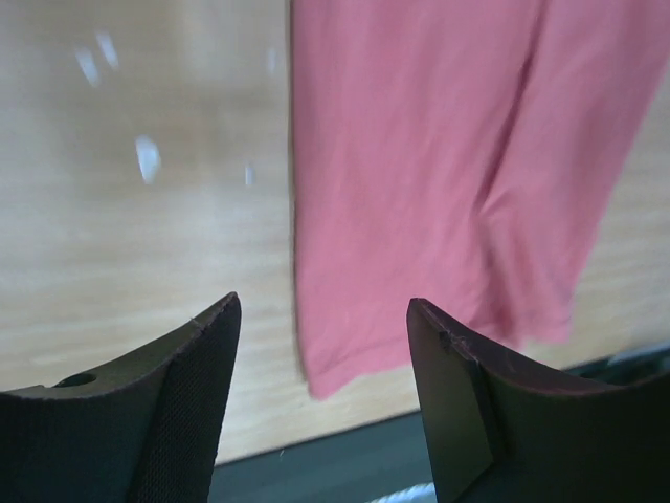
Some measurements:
How far is the surface at (376, 143) from me, looking through this camera, in centimeters?
22.0 centimeters
How far from the camera would you say the surface at (491, 224) is, in centimeters?
27.9 centimeters
Estimate the camera's range to the surface at (289, 211). Answer in centimeters.
22.0 centimeters
What depth does the camera see the surface at (220, 26) at, in centimeters?
17.0 centimeters
Depth to the surface at (23, 111), please. Answer in centimeters.
15.9 centimeters
